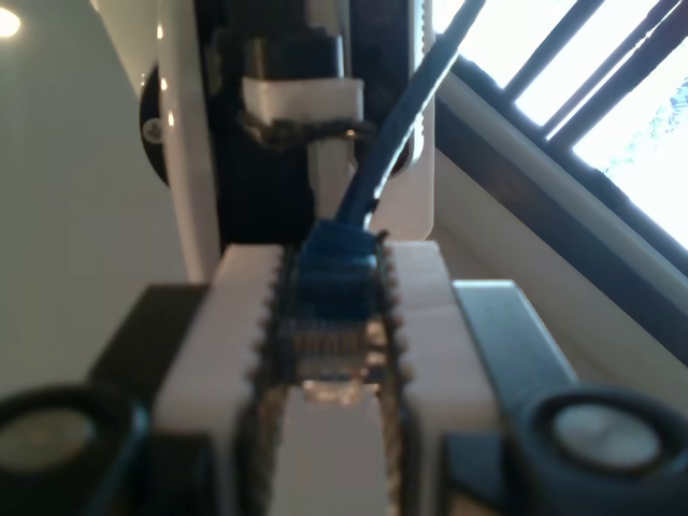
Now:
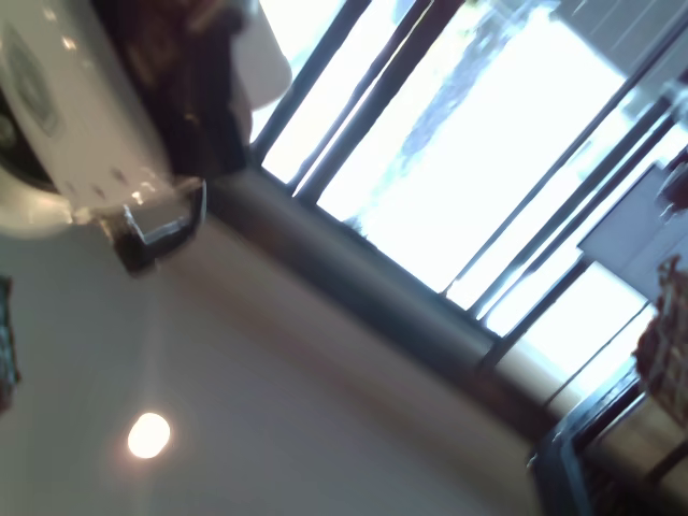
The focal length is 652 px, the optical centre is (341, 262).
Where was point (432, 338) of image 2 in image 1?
[685, 318]
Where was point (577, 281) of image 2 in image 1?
out of view
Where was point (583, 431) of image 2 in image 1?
out of view
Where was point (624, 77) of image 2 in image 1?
out of view
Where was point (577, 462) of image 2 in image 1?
out of view
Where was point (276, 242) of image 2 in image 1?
[518, 188]
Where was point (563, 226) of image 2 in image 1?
out of view
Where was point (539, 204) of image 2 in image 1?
out of view
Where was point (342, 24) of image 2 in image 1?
out of view
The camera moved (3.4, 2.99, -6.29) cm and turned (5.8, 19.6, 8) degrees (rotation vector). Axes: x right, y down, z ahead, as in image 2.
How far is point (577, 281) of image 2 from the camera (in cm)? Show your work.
In image 1: out of view, so can't triangulate
Depth: about 276.7 cm
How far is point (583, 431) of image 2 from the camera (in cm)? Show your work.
In image 1: out of view, so can't triangulate
Depth: about 232.0 cm
